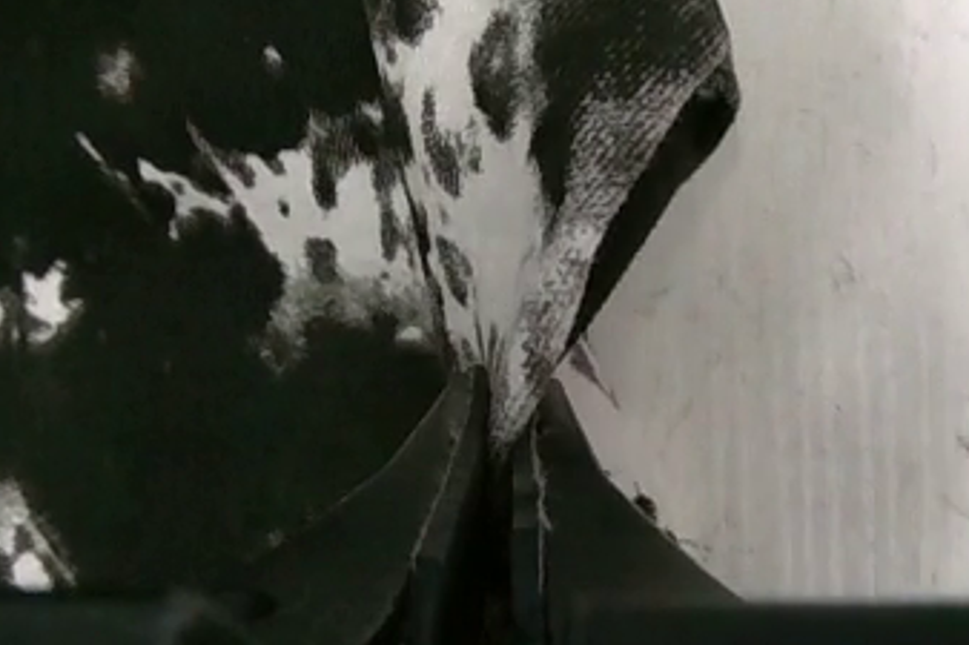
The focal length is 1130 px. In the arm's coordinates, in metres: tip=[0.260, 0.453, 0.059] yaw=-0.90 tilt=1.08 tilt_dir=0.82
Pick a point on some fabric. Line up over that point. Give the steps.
Fabric: pixel (213, 55)
Going straight down, the gripper lands at: (576, 419)
Error right in the image ≈ -0.061 m
Error up in the image ≈ 0.062 m
Image right, in the arm's axes = (cos(yaw), sin(yaw)) = (cos(-0.90), sin(-0.90)) = (0.622, -0.783)
Image up, in the arm's axes = (-sin(yaw), cos(yaw)) = (0.783, 0.622)
Move = error right × image right + error up × image up = -0.061 × (0.622, -0.783) + 0.062 × (0.783, 0.622) = (0.011, 0.086) m
New position = tip + move = (0.260, 0.453) + (0.011, 0.086) = (0.271, 0.539) m
Distance to move = √(0.011² + 0.086²) = 0.087 m
Already lined up (within 0.02 m)? 0.087 ≥ 0.02, so no
